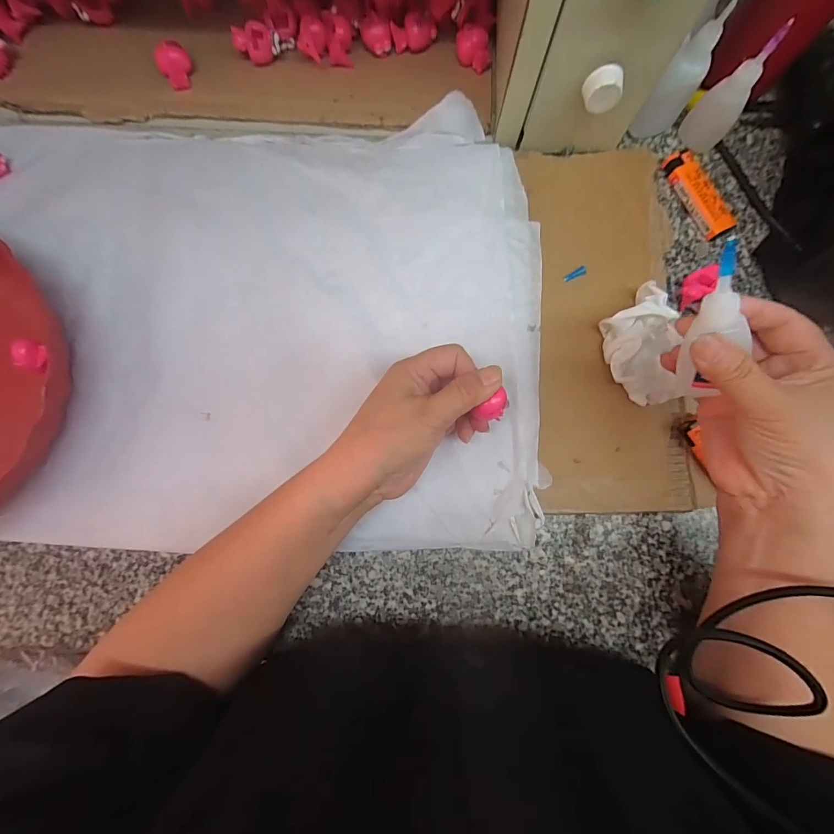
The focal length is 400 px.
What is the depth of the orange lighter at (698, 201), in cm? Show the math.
Edges: (672, 152), (724, 233)
Real span ≈ 8.2 cm
Span in pixels = √((724 − 672)² + (233 − 152)²) = 96 px
Distance from the camera = focal length × real span / span in pixels = 400 × 8.2 / 96 = 34.2 cm
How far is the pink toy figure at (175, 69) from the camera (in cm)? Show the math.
Edges: (156, 45), (190, 88)
Real span ≈ 4.5 cm
Span in pixels = √((190 − 156)² + (88 − 45)²) = 55 px
Distance from the camera = focal length × real span / span in pixels = 400 × 4.5 / 55 = 32.7 cm
